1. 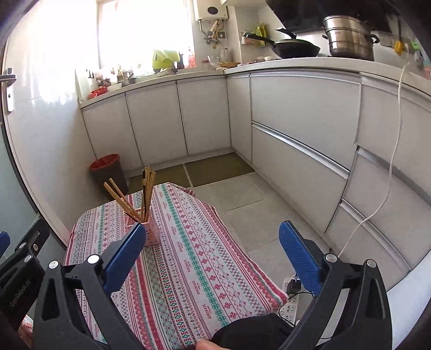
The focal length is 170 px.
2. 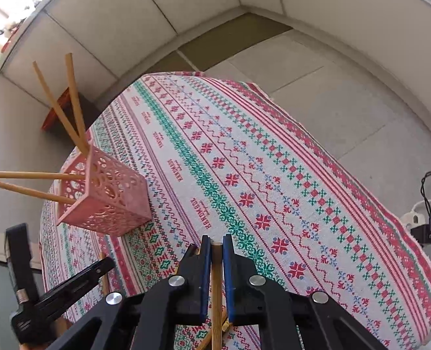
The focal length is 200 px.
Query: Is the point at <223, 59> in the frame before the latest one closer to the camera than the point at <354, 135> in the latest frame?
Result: Nope
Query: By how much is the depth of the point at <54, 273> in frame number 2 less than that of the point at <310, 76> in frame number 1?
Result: 15.7 cm
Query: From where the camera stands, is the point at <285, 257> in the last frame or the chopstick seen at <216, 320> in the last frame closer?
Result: The chopstick seen at <216, 320> in the last frame
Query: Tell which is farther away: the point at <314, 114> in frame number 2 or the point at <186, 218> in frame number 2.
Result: The point at <314, 114> in frame number 2
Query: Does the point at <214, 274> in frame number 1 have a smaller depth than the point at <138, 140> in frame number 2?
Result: Nope
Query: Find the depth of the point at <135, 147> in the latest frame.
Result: 31.4 cm
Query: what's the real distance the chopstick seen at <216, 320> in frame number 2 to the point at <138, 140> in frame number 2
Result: 29.0 cm
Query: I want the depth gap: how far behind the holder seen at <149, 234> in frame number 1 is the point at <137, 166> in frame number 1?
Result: 89.8 cm
